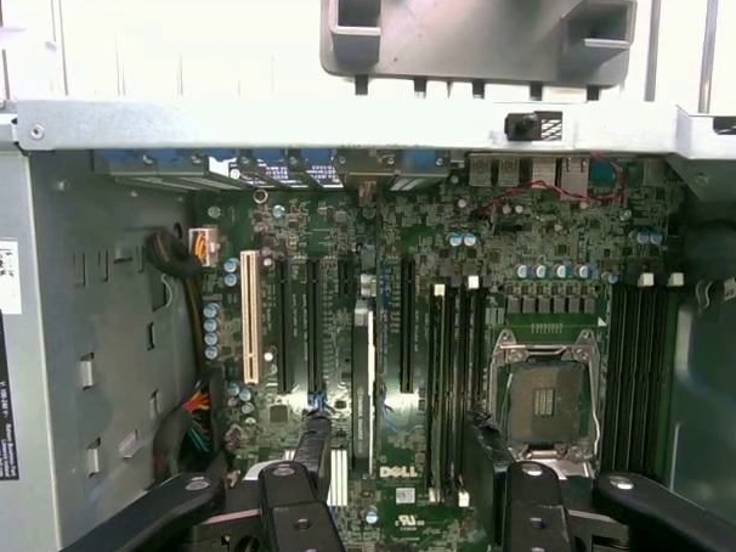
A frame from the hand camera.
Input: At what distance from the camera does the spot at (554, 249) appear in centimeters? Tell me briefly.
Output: About 31.6 centimetres from the camera.
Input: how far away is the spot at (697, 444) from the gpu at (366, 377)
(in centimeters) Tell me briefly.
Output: 23.0 centimetres or so.
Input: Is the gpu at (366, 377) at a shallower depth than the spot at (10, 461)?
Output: No
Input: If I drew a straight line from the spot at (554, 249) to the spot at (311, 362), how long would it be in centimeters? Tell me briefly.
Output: Looks like 17.9 centimetres.
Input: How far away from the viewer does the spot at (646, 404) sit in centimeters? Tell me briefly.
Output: Maybe 32.6 centimetres.
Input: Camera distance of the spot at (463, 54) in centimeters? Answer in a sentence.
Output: The camera is 31.6 centimetres from the spot at (463, 54).
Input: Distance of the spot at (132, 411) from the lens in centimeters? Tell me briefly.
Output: About 24.0 centimetres.
